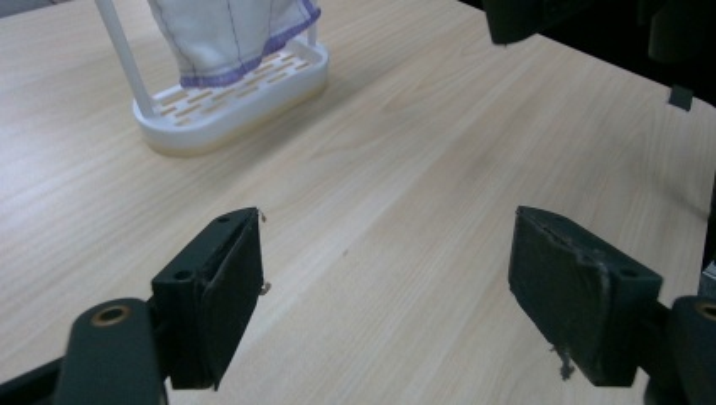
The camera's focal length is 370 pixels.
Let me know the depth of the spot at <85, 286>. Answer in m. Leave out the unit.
0.194
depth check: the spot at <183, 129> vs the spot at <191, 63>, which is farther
spot at <183, 129>
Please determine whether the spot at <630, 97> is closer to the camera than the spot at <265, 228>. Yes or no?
No.
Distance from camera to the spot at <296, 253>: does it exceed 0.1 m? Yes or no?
Yes.
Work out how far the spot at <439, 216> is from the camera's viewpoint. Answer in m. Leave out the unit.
0.254
